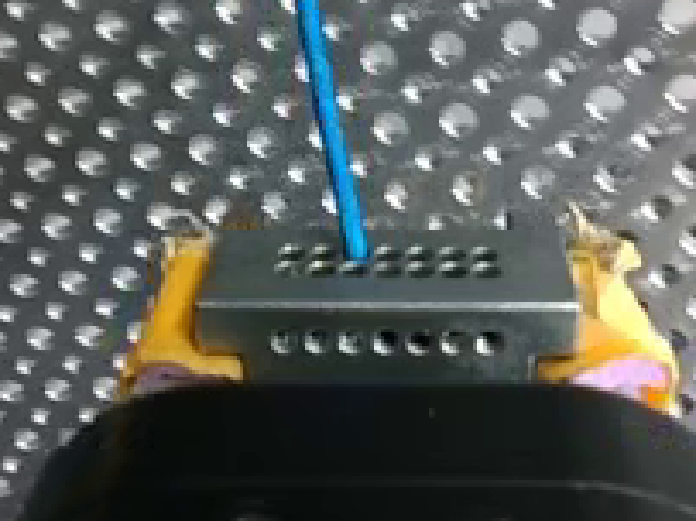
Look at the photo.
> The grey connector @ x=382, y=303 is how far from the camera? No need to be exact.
approximately 11 cm
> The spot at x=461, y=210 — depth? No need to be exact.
approximately 29 cm
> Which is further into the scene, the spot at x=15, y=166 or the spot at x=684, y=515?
the spot at x=15, y=166
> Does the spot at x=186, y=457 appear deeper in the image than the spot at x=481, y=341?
nope
